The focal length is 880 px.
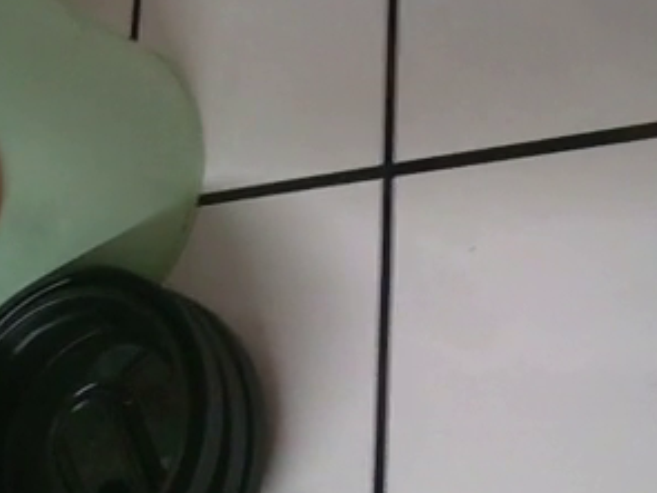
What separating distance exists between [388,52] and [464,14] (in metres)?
0.023

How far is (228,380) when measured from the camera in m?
0.219

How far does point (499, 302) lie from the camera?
0.716 ft

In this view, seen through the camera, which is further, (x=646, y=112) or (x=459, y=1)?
(x=459, y=1)

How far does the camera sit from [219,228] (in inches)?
10.63

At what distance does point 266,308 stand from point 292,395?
0.027 metres

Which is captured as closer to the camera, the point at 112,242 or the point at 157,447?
the point at 157,447

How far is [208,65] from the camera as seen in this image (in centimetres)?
28.8

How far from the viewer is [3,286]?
23.9 centimetres

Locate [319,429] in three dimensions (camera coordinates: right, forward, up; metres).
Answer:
(-0.002, 0.235, -0.050)

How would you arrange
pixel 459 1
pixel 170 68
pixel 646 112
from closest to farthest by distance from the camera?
pixel 646 112 → pixel 459 1 → pixel 170 68

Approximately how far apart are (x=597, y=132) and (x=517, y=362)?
0.059 metres

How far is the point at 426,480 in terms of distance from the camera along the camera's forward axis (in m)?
0.217

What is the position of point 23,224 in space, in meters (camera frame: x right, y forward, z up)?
(-0.080, 0.229, 0.006)

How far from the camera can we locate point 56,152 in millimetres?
230

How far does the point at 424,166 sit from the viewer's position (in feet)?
0.783

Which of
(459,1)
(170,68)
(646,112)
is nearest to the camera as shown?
(646,112)

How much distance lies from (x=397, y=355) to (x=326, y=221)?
45 millimetres

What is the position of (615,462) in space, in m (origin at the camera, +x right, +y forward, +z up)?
(0.064, 0.195, -0.049)

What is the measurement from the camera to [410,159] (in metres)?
0.241

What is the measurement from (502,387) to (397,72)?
0.093 metres

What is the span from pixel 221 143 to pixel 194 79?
0.090 feet

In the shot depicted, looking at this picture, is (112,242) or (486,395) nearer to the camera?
(486,395)
